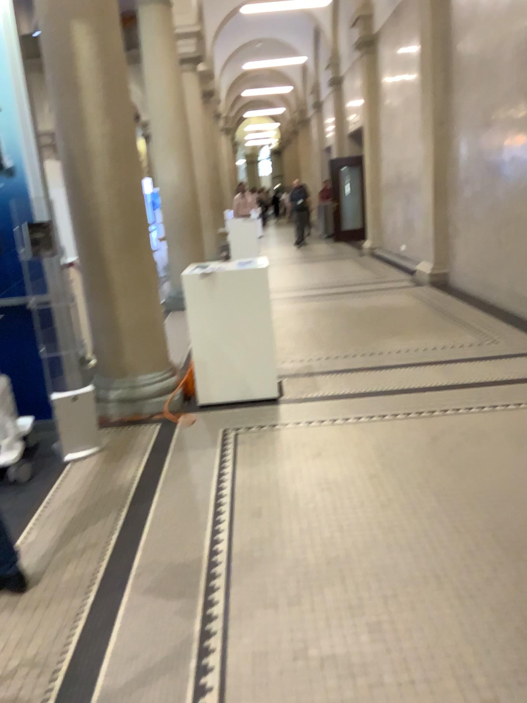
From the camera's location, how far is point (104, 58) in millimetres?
3719

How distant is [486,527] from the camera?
2.52m

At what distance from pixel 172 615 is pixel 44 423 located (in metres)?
2.26

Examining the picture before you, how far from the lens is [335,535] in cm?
256

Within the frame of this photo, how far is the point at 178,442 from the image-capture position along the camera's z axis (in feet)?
12.1

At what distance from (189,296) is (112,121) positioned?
1.25 meters

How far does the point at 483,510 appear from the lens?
2.64m

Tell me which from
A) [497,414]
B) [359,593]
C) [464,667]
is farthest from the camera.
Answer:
[497,414]

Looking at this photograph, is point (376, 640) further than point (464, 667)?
Yes

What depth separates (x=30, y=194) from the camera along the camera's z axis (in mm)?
3699

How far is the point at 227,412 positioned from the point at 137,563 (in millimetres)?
1753

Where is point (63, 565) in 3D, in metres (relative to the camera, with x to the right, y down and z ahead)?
(-0.87, 0.94, 2.51)

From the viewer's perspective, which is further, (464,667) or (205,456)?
(205,456)

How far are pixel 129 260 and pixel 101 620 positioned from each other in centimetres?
250

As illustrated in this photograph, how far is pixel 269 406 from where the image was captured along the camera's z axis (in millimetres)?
4191

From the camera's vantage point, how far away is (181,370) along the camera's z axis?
4.52 m

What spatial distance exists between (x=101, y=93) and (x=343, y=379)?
2.66 m

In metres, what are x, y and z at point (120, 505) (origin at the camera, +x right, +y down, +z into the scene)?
(-0.74, 0.80, 2.98)

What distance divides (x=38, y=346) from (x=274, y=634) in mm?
2487

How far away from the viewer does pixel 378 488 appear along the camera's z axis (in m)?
2.92

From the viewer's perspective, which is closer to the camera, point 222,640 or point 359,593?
point 222,640

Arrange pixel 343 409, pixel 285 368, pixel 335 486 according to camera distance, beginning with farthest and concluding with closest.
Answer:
pixel 285 368 → pixel 343 409 → pixel 335 486

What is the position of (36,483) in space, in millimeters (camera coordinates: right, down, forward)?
(-1292, 755, 3273)
